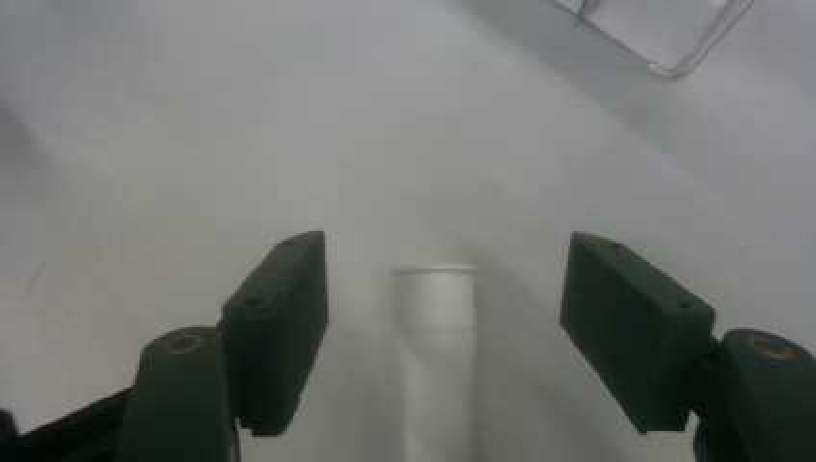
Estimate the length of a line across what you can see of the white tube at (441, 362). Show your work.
Actual size ≈ 2.0 cm
Endpoints: (401, 362), (474, 362)
Size in pixels = 474 - 401 = 73 px
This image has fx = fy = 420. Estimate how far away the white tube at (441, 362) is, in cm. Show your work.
Distance from the camera = focal length × actual size / size in pixels = 420 × 2.0 / 73 = 11.5 cm
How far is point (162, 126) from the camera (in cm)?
16.9
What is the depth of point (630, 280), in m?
0.076
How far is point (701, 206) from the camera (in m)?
0.139
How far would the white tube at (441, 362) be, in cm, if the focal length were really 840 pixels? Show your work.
Distance from the camera = focal length × actual size / size in pixels = 840 × 2.0 / 73 = 23.0 cm
